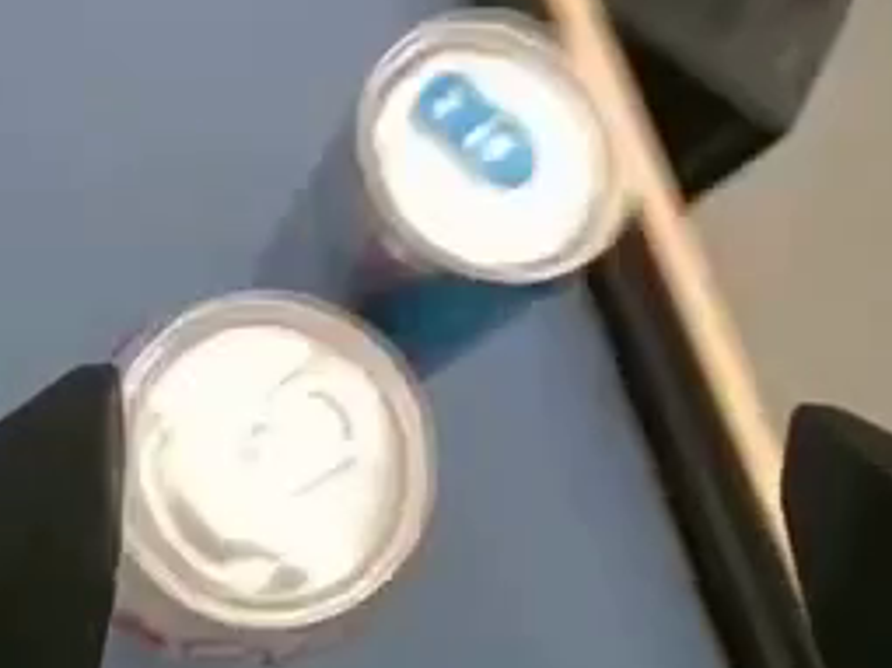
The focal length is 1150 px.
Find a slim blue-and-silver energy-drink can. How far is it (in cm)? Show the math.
Location: (459, 208)
Edge pixels: (349, 123), (585, 261)
Span in pixels = √((585 - 349)² + (261 - 123)²) = 273 px
Physical span ≈ 4.8 cm
Depth = focal length × physical span / span in pixels = 1150 × 4.8 / 273 = 20.2 cm
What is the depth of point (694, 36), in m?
0.684
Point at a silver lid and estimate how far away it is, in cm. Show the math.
Location: (281, 438)
Edge pixels: (275, 295), (282, 627)
Span in pixels = √((282 - 275)² + (627 - 295)²) = 332 px
Physical span ≈ 5.4 cm
Depth = focal length × physical span / span in pixels = 1150 × 5.4 / 332 = 18.7 cm
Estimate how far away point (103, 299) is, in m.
0.308
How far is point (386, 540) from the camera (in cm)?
18.7
